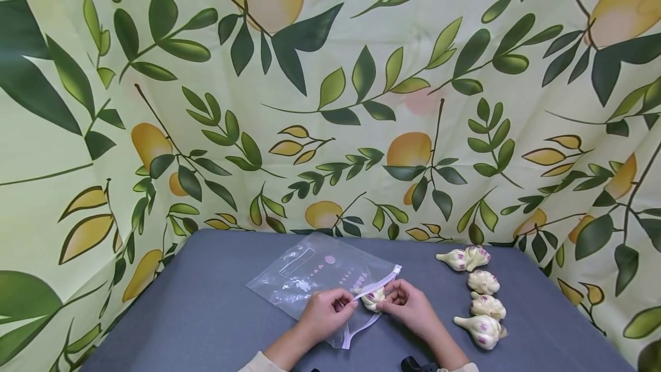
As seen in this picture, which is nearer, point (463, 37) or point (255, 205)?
point (463, 37)

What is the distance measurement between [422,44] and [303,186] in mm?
429

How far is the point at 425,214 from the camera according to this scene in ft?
2.260

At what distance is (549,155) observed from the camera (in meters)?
0.558

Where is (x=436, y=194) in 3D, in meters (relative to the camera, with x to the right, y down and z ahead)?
(0.294, 0.024, 0.652)

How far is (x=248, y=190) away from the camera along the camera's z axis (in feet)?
2.124

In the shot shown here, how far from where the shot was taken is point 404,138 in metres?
0.532

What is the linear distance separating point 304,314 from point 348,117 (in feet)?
1.461

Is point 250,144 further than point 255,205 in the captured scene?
No

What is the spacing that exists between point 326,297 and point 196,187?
47.2cm

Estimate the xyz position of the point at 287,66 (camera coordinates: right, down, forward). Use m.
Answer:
(-0.079, -0.249, 0.448)

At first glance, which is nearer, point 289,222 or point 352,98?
point 352,98

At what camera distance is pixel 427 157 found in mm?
565

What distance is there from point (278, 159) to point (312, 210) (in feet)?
0.670

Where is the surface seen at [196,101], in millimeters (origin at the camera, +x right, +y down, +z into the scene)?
(-276, -197, 497)

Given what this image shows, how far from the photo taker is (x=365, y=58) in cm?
44.5

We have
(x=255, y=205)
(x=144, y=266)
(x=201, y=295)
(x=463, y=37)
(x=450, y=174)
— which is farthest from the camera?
(x=255, y=205)

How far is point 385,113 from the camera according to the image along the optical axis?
512 millimetres

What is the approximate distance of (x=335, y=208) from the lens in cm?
69.2

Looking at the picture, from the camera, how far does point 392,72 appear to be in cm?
46.1

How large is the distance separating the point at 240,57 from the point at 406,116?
1.148 ft

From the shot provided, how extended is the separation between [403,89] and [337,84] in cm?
13.3

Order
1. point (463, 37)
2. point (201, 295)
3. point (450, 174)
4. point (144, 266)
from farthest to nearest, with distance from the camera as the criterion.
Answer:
1. point (450, 174)
2. point (201, 295)
3. point (144, 266)
4. point (463, 37)
